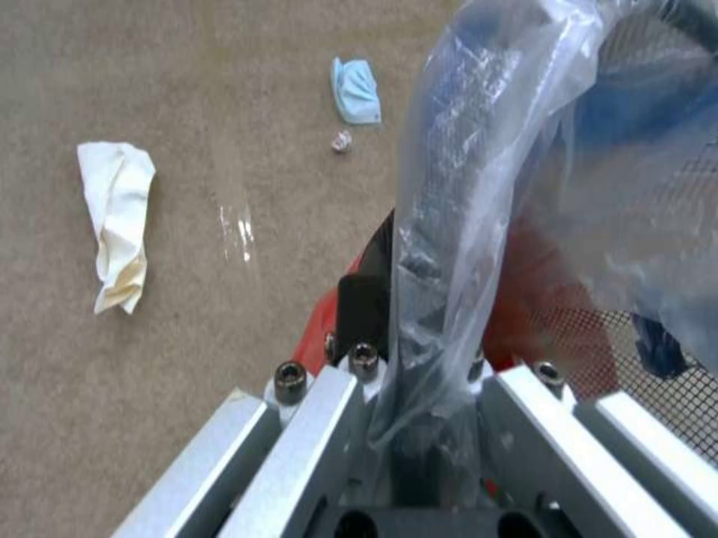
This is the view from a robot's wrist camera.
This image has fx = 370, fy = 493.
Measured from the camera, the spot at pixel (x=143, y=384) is 42 centimeters away.
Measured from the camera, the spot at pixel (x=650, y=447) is 7 centimeters away.
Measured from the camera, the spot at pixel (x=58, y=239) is 48 centimeters away.
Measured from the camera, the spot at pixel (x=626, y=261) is 17 centimeters away.
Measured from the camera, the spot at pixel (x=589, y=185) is 15 centimeters away.
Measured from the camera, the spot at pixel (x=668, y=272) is 16 centimeters away.
